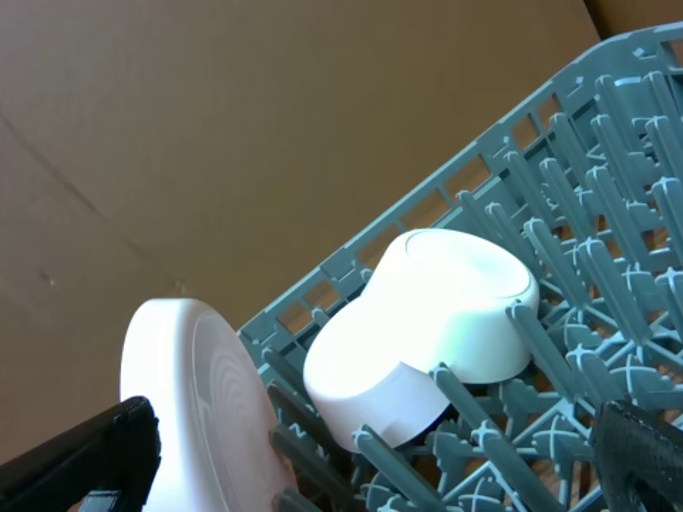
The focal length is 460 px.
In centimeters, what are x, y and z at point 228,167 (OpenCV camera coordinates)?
(-13.8, -11.0, 58.1)

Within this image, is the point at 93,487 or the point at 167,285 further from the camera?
the point at 167,285

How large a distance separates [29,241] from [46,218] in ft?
0.113

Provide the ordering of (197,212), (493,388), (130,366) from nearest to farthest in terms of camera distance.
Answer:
(130,366) → (493,388) → (197,212)

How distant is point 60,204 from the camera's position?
560 millimetres

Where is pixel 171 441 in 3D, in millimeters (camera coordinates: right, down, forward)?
(-69, 75, 192)

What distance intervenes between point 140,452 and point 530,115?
44.1 cm

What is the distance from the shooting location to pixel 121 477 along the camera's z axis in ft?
0.280

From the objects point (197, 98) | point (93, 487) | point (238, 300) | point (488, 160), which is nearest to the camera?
point (93, 487)

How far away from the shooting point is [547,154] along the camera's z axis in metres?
0.441

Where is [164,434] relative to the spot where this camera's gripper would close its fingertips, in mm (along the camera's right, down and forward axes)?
(-79, 39, 99)

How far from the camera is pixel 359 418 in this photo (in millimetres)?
275

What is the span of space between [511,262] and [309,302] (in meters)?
0.211

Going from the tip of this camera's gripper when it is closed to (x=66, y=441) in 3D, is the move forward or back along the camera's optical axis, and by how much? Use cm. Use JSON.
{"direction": "back", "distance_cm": 2.1}

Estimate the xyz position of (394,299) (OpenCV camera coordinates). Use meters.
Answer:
(0.033, 0.027, 0.282)

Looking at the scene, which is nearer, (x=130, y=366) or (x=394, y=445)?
(x=130, y=366)

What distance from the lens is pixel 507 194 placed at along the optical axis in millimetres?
441

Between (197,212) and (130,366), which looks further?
(197,212)

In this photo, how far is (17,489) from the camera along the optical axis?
63 millimetres

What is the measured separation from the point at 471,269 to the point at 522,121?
0.233 metres

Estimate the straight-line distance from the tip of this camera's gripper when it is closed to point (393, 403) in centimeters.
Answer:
18.4

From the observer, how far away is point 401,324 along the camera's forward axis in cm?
27.2

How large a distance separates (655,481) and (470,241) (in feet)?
0.801

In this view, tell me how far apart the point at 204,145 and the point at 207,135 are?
12 mm

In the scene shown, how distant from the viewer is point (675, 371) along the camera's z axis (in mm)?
236

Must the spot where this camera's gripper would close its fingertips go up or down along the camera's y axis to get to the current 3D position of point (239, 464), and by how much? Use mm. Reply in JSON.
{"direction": "down", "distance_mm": 65}

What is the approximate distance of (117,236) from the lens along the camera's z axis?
0.582 meters
